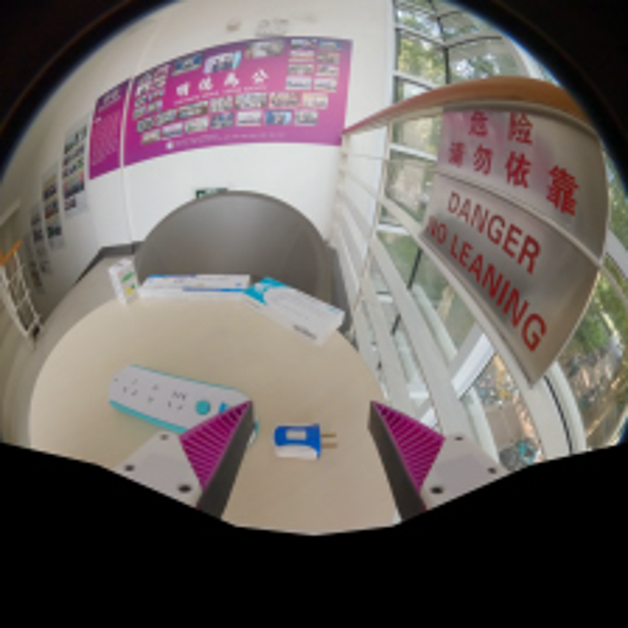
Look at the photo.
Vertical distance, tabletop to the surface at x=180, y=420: 2.7 centimeters
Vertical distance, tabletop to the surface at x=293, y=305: 2.5 centimeters
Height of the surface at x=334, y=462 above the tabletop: 0.0 centimeters
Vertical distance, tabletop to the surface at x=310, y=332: 1.6 centimeters
